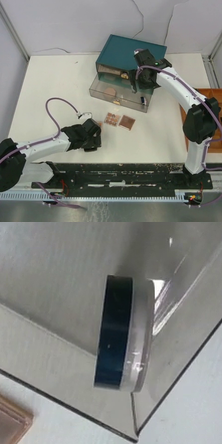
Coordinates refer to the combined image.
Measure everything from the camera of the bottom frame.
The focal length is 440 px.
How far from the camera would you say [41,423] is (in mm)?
308

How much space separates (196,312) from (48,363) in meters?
0.10

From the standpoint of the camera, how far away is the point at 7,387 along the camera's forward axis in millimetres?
297

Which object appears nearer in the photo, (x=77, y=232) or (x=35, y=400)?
(x=77, y=232)

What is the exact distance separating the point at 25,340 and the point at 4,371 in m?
0.03

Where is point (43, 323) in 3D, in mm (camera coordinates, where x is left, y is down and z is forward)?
(44, -6, 283)

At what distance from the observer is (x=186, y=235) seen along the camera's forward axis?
0.877 feet

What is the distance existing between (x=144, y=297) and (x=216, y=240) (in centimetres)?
7.5

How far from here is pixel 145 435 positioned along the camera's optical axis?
0.31 metres

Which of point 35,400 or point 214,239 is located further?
point 35,400

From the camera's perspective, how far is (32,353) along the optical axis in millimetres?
290

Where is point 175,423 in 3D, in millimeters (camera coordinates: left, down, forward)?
(-47, 66, 311)

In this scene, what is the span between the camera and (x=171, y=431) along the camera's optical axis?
0.31 meters

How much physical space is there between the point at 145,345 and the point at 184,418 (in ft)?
0.36

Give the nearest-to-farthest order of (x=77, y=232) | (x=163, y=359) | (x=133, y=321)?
1. (x=133, y=321)
2. (x=77, y=232)
3. (x=163, y=359)

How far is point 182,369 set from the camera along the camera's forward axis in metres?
0.29

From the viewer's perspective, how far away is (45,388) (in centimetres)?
29.9
